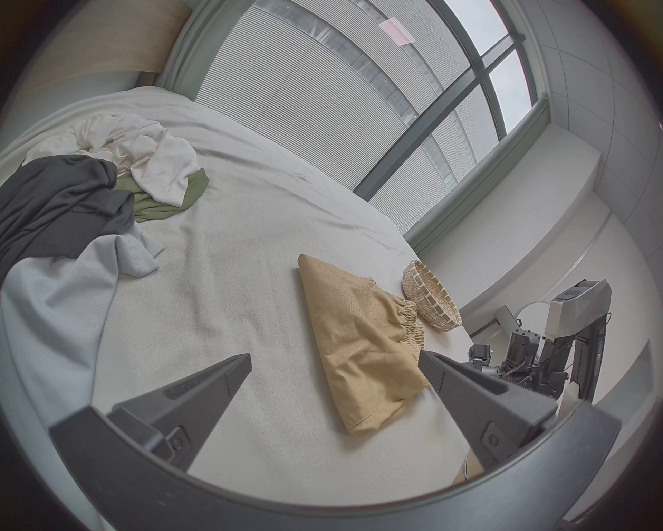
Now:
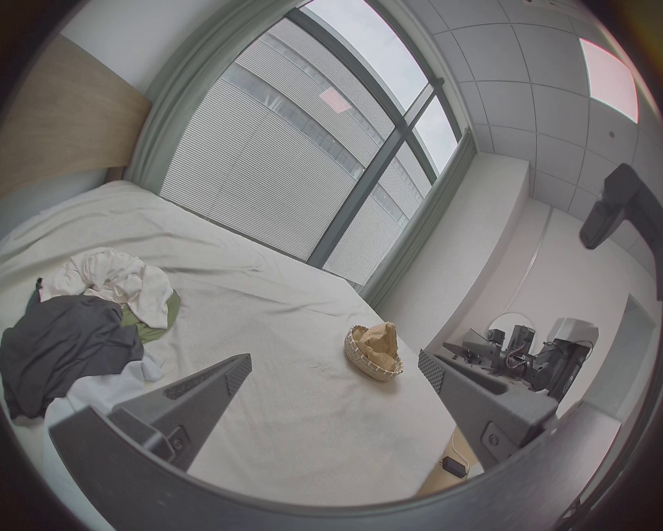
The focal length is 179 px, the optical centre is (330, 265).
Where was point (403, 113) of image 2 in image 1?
[480, 54]
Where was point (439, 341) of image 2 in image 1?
[469, 309]
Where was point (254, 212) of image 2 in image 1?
[302, 126]
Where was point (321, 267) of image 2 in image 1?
[367, 201]
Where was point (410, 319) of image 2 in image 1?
[447, 278]
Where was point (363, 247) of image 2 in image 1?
[416, 188]
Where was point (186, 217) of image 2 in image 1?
[225, 120]
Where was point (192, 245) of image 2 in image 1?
[231, 140]
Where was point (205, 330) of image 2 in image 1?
[238, 219]
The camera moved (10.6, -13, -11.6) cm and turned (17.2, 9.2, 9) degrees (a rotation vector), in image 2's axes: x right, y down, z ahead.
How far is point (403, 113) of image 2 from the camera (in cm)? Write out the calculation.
Match in image 1: (480, 54)
Lens distortion: too large to triangulate
Depth ≈ 138.8 cm
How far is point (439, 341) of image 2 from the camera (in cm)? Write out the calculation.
Match in image 1: (469, 309)
Lens distortion: too large to triangulate
Depth ≈ 188.9 cm
